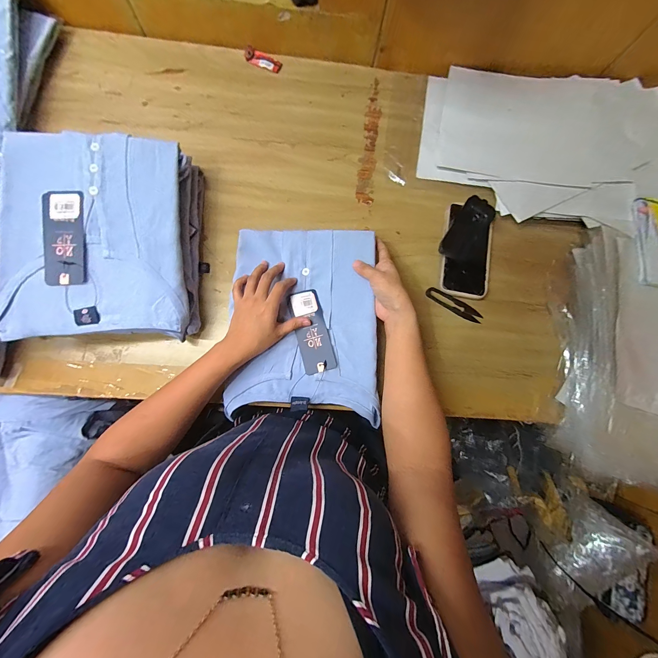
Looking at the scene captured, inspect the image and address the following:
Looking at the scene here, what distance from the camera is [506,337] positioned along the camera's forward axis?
0.450 metres

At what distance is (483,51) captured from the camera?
1.587 feet

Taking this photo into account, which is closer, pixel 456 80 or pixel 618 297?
pixel 618 297

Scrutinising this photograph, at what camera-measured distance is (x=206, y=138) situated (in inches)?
18.15

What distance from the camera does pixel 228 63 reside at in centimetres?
47.6

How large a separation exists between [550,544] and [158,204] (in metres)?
1.084

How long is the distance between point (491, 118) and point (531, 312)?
349 millimetres

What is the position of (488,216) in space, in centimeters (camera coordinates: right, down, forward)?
(25.7, -18.1, 44.6)

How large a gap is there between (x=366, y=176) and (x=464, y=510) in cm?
70.5

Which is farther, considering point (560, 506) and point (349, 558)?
point (560, 506)

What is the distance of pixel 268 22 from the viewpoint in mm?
451

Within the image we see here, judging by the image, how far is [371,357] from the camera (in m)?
0.389

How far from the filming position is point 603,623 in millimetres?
754

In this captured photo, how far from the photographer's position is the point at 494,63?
0.494 metres

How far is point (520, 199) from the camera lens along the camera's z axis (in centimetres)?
45.8

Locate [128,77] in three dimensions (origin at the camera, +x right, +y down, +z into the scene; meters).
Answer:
(-0.338, -0.424, 0.467)

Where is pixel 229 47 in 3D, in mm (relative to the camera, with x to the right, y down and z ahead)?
(-174, -490, 482)

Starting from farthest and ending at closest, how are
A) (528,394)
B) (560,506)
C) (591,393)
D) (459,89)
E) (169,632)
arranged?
(560,506), (459,89), (528,394), (591,393), (169,632)

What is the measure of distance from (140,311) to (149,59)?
0.451 meters

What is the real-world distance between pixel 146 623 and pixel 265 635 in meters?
0.061

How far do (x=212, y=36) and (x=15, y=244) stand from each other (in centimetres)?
45.6

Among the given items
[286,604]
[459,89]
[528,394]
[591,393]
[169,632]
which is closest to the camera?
[169,632]

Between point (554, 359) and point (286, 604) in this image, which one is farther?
point (554, 359)
